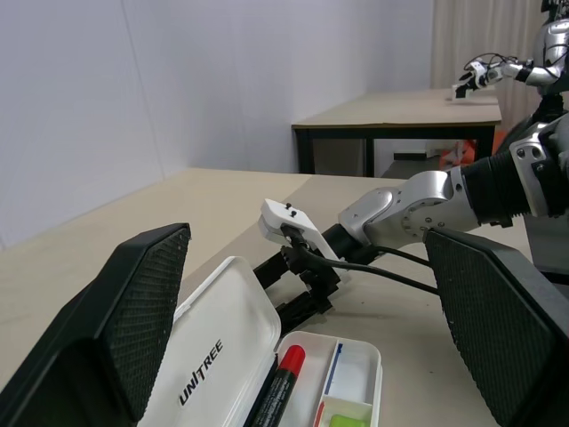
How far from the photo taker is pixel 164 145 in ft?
2.67

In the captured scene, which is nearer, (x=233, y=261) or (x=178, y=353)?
(x=178, y=353)

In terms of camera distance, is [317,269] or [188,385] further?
[317,269]

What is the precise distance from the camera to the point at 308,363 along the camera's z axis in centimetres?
29.5

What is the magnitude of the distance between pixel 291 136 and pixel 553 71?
99.8 centimetres

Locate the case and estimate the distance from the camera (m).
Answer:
(222, 355), 0.251 m

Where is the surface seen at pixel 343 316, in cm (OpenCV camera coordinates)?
(6.1, 10.2, 35.1)

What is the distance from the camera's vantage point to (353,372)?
28.3 centimetres

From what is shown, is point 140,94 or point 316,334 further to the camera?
point 140,94

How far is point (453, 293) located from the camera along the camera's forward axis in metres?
0.09

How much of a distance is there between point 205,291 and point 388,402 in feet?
0.52

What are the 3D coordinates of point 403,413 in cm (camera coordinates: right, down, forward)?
(8.7, 14.4, 25.0)

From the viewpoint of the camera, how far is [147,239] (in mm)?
81

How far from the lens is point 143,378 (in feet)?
0.24

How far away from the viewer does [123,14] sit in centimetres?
69.3

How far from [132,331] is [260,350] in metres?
0.23

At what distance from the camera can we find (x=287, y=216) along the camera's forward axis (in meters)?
0.30

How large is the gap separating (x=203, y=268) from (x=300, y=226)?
0.21 metres
